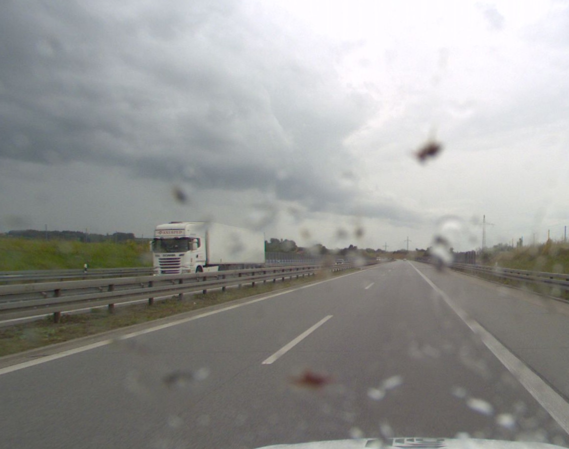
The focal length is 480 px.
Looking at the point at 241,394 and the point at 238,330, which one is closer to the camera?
the point at 241,394

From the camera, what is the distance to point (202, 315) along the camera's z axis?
1444 centimetres

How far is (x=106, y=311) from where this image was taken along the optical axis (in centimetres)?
1423

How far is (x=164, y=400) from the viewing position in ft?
18.5

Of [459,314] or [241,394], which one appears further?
[459,314]

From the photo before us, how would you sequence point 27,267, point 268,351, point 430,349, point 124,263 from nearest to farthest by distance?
point 430,349
point 268,351
point 27,267
point 124,263

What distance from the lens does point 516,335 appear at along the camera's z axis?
8468mm

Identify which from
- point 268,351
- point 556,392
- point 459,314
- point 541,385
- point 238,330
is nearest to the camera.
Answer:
point 556,392

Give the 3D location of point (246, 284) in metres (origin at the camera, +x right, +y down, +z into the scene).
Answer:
(-1.69, 3.12, 26.17)

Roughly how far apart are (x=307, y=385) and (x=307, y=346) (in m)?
2.57

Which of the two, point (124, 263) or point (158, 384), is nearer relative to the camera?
point (158, 384)

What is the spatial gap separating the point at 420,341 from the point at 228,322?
5601mm

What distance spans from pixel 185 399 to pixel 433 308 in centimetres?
993

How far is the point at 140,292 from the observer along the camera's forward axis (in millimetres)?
14818

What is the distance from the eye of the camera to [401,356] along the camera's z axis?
7197 millimetres

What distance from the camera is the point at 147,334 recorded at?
11.0m

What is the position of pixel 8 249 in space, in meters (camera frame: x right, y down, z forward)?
(-16.93, 1.78, 36.21)

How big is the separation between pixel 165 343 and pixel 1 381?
2824 mm

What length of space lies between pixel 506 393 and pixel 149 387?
13.9 ft

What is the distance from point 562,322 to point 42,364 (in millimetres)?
9829

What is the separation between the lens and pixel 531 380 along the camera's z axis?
17.2ft

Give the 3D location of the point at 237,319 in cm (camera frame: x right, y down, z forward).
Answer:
(-105, 241, 1278)

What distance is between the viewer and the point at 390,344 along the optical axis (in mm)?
8066
